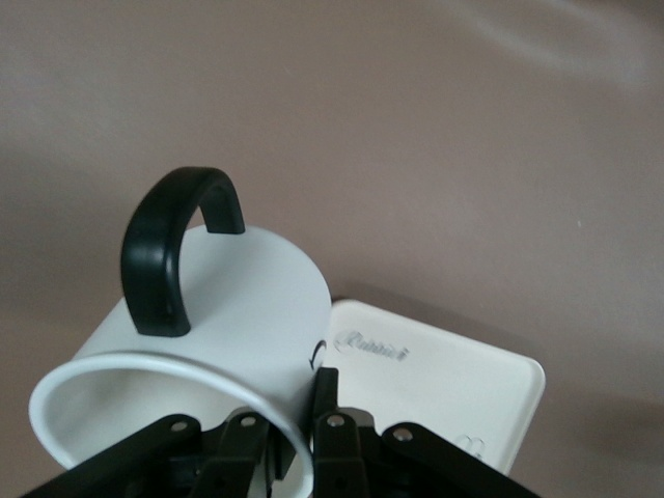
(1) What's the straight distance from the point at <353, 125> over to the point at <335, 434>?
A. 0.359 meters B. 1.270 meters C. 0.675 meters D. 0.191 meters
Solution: A.
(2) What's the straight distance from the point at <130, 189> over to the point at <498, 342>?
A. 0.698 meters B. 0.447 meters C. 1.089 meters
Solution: B.
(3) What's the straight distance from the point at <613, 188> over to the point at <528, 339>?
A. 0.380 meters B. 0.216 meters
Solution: B.
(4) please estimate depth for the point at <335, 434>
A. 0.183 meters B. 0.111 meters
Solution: B.
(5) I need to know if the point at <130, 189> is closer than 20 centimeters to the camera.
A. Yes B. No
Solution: B.
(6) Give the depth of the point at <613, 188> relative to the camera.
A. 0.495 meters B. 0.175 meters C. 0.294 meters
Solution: A.
